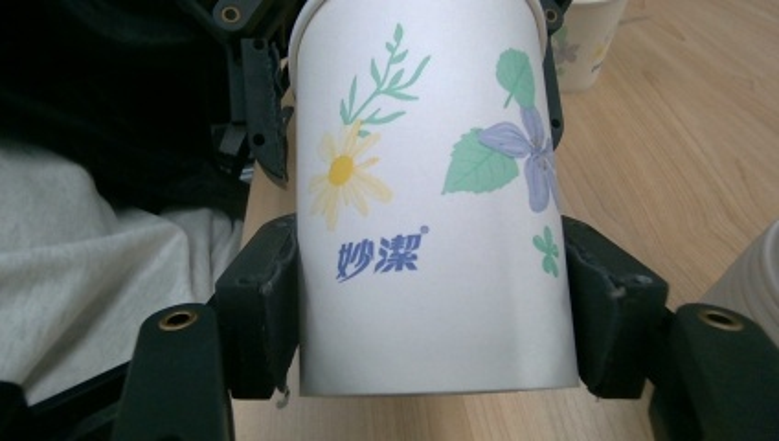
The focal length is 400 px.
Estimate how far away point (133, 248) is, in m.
0.239
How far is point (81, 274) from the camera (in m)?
0.213
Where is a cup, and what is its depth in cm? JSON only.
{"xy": [432, 210], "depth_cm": 7.3}
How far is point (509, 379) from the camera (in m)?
0.068
